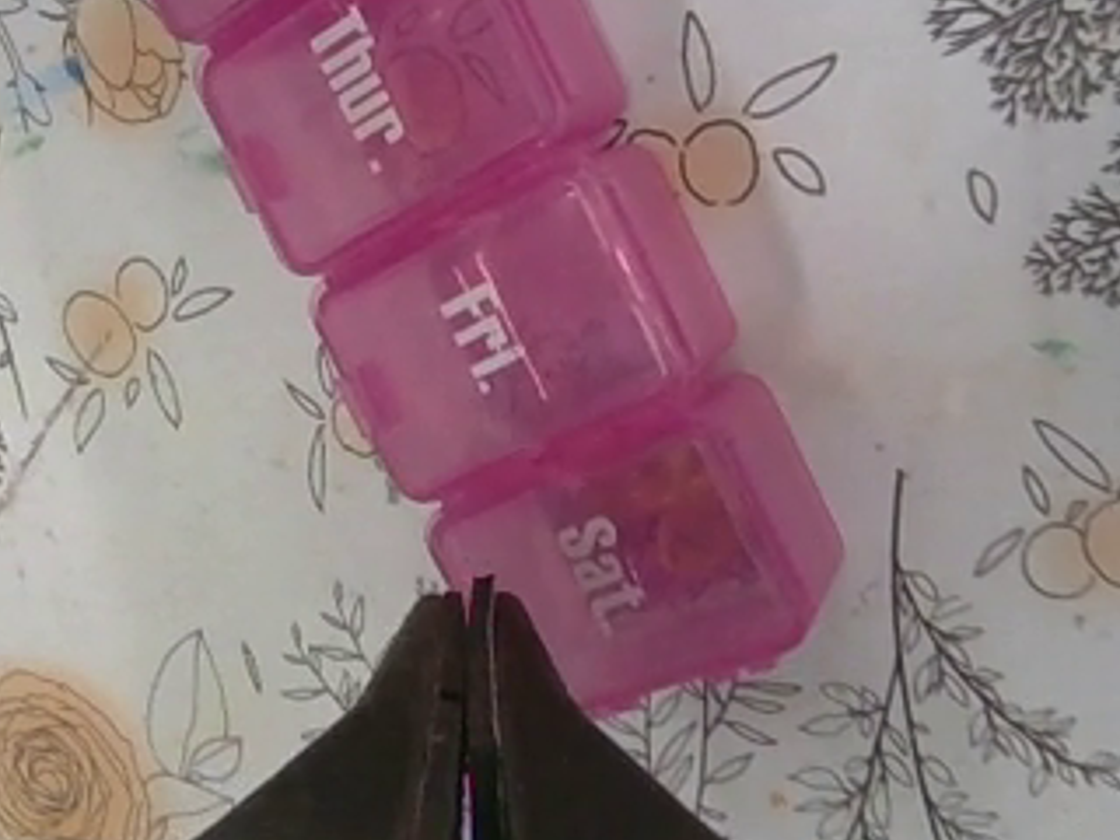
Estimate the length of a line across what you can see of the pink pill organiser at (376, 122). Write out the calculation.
True span ≈ 4.2 cm
Opposite edges: (241, 191), (588, 16)
Span in the image = √((588 - 241)² + (191 - 16)²) = 389 px
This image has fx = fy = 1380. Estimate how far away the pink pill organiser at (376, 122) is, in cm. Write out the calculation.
Depth = focal length × true span / span in the image = 1380 × 4.2 / 389 = 14.9 cm
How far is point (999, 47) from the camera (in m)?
0.14
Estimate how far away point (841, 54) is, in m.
0.15
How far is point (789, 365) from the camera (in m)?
0.16
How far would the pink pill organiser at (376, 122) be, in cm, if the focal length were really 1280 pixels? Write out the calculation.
Depth = focal length × true span / span in the image = 1280 × 4.2 / 389 = 13.8 cm
